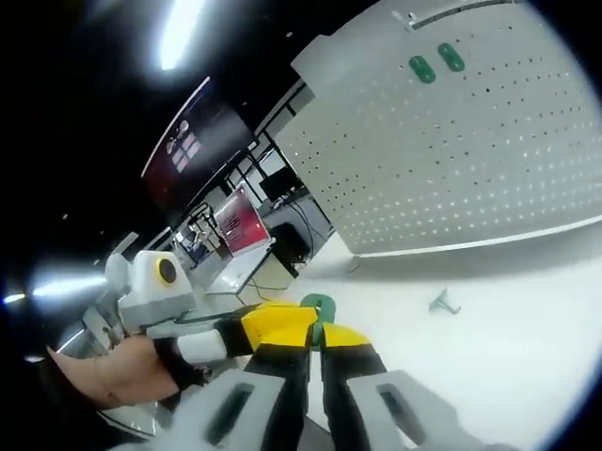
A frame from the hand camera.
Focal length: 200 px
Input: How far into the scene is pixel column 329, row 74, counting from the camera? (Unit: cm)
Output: Estimated at 213.8 cm.
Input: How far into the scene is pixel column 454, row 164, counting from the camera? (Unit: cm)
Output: Estimated at 23.4 cm.
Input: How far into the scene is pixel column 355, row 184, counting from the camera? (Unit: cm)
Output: Estimated at 37.9 cm.
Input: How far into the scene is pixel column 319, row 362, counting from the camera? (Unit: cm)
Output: Estimated at 29.7 cm.
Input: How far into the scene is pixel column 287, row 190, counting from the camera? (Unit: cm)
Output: Estimated at 301.2 cm.
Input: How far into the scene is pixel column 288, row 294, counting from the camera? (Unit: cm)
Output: Estimated at 57.5 cm.
